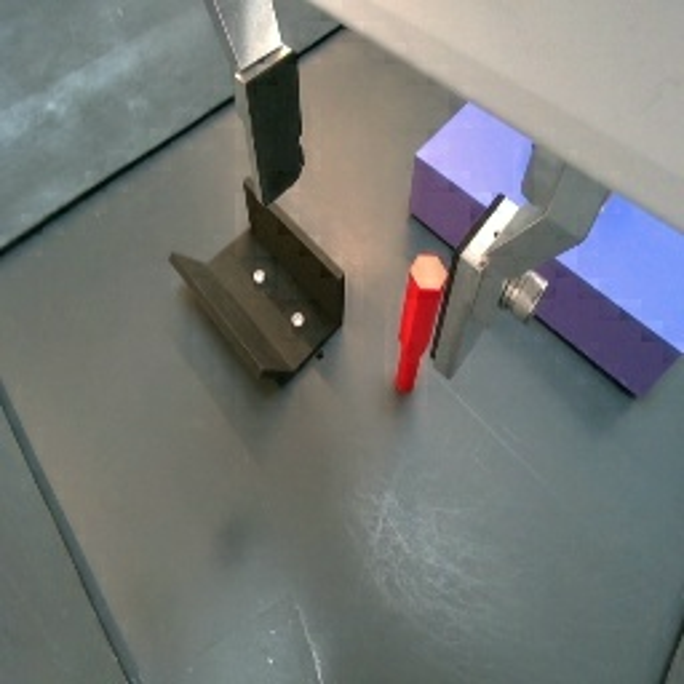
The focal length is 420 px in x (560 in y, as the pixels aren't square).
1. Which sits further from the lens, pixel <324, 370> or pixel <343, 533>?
pixel <324, 370>
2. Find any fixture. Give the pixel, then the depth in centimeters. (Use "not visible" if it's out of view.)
<265, 297>, 36.4 cm
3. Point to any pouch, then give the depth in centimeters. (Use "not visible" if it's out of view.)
not visible
